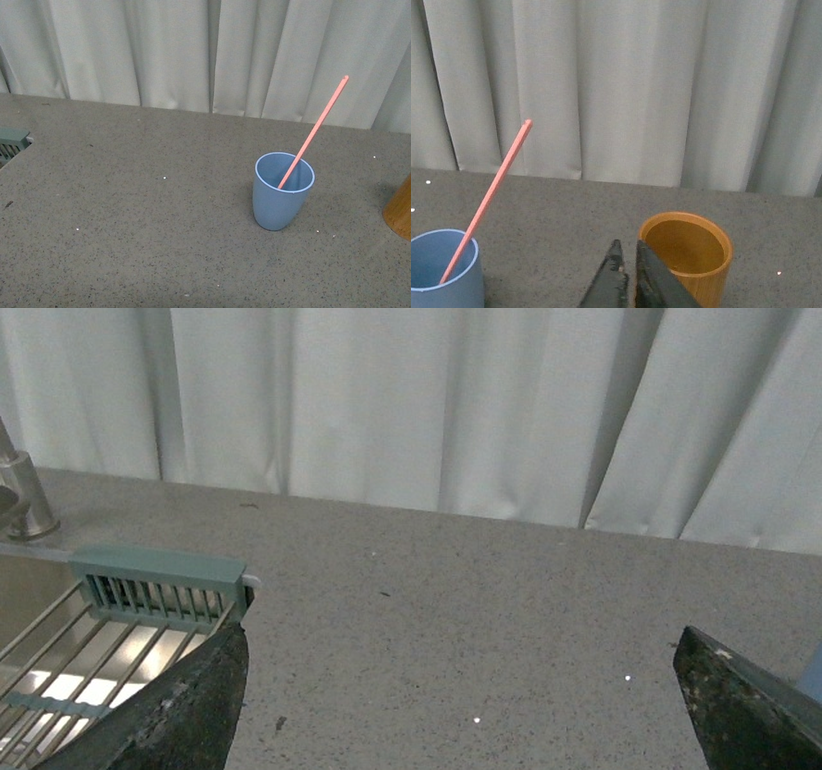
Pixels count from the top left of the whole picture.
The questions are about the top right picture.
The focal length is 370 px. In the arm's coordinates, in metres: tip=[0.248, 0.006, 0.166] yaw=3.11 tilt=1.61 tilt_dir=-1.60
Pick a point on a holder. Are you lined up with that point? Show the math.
Holder: at (686, 259)
Spot straight below the gripper: (617, 248)
Gap right in the picture ≈ 0.083 m
Gap up in the picture ≈ 0.209 m (as if seen from straight overhead; perspective puts the point's pixel below the landing spot)
Picture right, in the arm's axes = (cos(yaw), sin(yaw)) = (cos(3.11), sin(3.11)) = (-1.000, 0.032)
Picture up, in the arm's axes = (-sin(yaw), cos(yaw)) = (-0.032, -1.000)
Move = gap right × picture right + gap up × picture up = 0.083 × (-1.000, 0.032) + 0.209 × (-0.032, -1.000) = (-0.090, -0.206) m
Target = tip + move = (0.248, 0.006) + (-0.090, -0.206) = (0.158, -0.200) m
Distance to move = √((-0.090)² + (-0.206)²) = 0.225 m
Lined up (within 0.02 m)? 0.225 ≥ 0.02, so no
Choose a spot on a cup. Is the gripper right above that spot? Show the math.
Cup: at (439, 301)
Spot straight below the gripper: (617, 248)
Gap right in the picture ≈ -0.147 m
Gap up in the picture ≈ 0.150 m (as if seen from straight overhead; perspective puts the point's pixel below the landing spot)
Picture right, in the arm's axes = (cos(yaw), sin(yaw)) = (cos(3.11), sin(3.11)) = (-1.000, 0.032)
Picture up, in the arm's axes = (-sin(yaw), cos(yaw)) = (-0.032, -1.000)
Move = gap right × picture right + gap up × picture up = -0.147 × (-1.000, 0.032) + 0.150 × (-0.032, -1.000) = (0.142, -0.155) m
Target = tip + move = (0.248, 0.006) + (0.142, -0.155) = (0.390, -0.149) m
Distance to move = √(0.142² + (-0.155)²) = 0.210 m
Lined up (within 0.02 m)? 0.210 ≥ 0.02, so no
